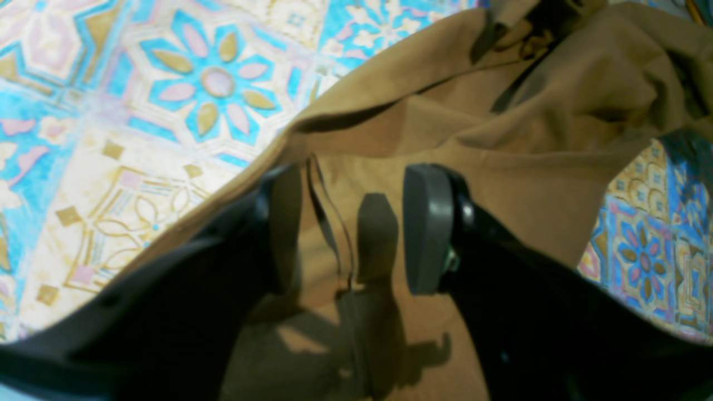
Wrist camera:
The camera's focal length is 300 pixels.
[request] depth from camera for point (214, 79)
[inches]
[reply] Estimated at 6.8 inches.
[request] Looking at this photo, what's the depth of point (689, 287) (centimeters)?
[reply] Point (689, 287) sits about 28.4 centimeters away.
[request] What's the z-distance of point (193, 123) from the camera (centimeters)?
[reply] The depth is 16.3 centimeters.
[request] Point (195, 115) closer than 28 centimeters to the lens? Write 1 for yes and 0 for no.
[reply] 1
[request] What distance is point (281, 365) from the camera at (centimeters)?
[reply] 14.9 centimeters or so.
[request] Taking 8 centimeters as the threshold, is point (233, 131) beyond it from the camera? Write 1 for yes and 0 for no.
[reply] 1
